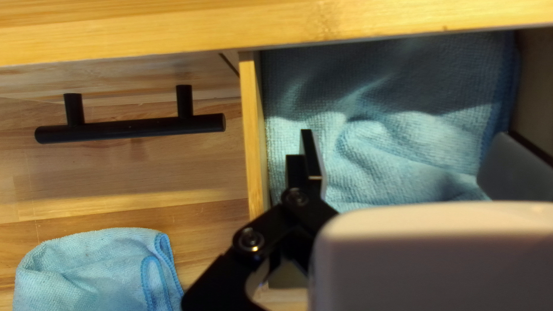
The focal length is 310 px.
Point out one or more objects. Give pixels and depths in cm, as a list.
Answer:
- pulled-out drawer [253,130]: 13.1 cm
- blue towel [389,142]: 18.1 cm

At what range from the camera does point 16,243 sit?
0.301m

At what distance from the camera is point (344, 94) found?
17.1 cm

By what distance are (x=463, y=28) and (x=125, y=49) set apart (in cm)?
13.2

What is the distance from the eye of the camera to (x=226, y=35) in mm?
120

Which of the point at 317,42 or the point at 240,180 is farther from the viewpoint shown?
the point at 240,180

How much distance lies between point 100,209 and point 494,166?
0.316m

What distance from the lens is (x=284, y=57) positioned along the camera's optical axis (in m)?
0.169

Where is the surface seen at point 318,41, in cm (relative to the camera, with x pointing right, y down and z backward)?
(1.8, -4.2, -11.9)

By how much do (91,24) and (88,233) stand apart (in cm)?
23.8

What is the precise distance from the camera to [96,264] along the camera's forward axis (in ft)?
0.923

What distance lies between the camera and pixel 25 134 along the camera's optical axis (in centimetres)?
29.4

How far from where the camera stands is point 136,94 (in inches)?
8.84

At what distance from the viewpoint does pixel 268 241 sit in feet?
0.304

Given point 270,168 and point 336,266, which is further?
point 270,168

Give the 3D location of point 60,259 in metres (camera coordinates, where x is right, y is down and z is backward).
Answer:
(-0.205, 0.107, -0.292)

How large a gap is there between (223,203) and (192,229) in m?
0.040
